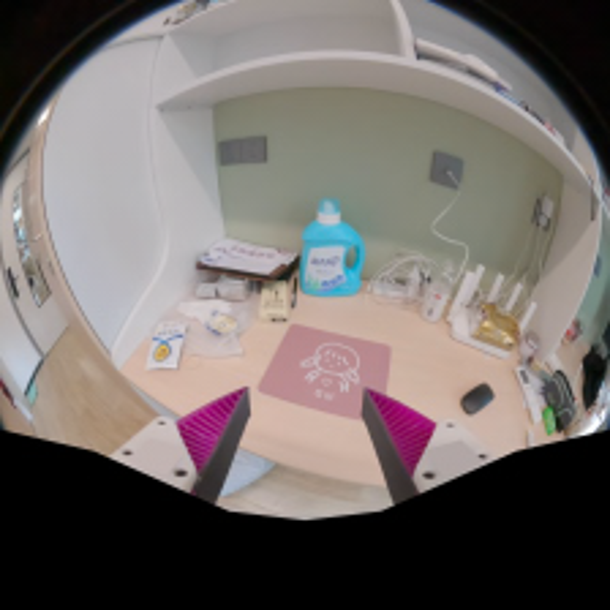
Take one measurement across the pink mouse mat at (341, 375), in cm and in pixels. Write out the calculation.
Actual size ≈ 26.2 cm
Edges: (272, 358), (386, 386)
Size in pixels = √((386 - 272)² + (386 - 358)²) = 117 px
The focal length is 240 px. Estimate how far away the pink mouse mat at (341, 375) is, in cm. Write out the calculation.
Distance from the camera = focal length · actual size / size in pixels = 240 · 26.2 / 117 = 53.7 cm
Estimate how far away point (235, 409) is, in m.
0.12
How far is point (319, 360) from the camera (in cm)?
52.9
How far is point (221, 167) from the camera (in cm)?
66.0
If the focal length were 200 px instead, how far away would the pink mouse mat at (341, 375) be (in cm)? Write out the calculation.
Distance from the camera = focal length · actual size / size in pixels = 200 · 26.2 / 117 = 44.8 cm
